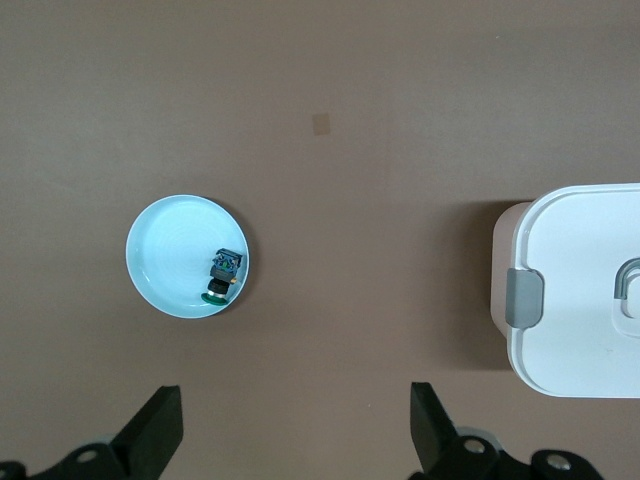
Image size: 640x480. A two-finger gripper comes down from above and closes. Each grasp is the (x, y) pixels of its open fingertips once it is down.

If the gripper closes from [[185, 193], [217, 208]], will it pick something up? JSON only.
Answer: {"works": false, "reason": "too_narrow"}

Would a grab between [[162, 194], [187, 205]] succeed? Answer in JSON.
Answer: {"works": false, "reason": "slips"}

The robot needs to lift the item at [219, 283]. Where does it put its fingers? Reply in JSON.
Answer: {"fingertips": [[203, 285], [218, 317]]}

